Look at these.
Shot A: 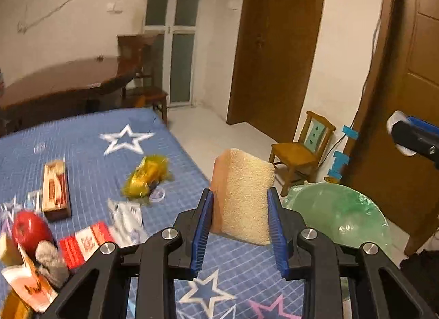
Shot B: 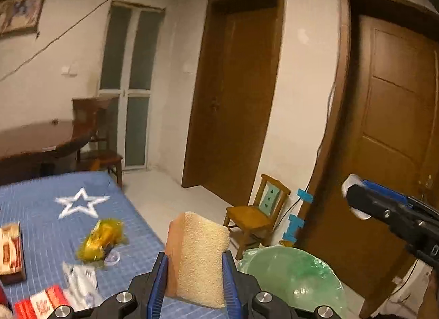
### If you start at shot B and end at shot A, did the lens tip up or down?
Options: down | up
down

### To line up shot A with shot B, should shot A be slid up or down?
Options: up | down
down

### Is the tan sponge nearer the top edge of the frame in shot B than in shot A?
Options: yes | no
no

